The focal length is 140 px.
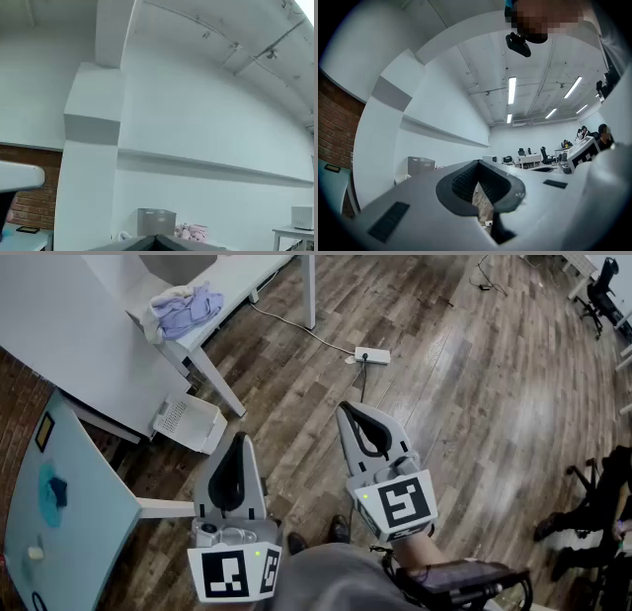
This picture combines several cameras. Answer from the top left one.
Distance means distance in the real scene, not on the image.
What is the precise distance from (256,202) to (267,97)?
201.3cm

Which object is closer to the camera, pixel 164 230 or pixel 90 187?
pixel 164 230

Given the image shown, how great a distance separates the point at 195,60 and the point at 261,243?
274.1cm

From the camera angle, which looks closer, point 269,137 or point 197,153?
point 197,153

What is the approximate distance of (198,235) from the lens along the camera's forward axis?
32.04 inches

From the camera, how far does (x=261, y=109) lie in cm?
218.4

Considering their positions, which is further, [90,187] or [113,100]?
[113,100]

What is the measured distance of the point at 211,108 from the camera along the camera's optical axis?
167.5 cm

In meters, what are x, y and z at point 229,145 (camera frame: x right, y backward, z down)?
(0.820, -1.531, 0.194)

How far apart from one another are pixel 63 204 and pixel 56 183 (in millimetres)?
270

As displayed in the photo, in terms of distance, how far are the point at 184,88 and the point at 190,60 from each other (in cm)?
58.2

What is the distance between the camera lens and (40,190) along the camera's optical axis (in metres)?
0.882

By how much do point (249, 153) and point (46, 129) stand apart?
7.102 ft

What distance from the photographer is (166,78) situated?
163.1 cm

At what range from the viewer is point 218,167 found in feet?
5.077

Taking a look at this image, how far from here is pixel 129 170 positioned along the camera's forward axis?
3.945 feet

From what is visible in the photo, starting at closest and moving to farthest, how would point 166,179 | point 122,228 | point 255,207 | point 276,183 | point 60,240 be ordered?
point 60,240 → point 122,228 → point 166,179 → point 255,207 → point 276,183

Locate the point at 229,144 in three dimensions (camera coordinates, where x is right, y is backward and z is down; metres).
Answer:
(0.823, -1.540, 0.185)

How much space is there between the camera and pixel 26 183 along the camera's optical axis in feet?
0.341

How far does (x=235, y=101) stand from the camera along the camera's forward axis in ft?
6.378

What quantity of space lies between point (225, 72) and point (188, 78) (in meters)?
0.838

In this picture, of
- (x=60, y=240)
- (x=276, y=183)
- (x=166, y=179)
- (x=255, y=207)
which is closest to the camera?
(x=60, y=240)

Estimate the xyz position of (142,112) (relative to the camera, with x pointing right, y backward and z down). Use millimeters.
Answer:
(-127, -1323, -121)
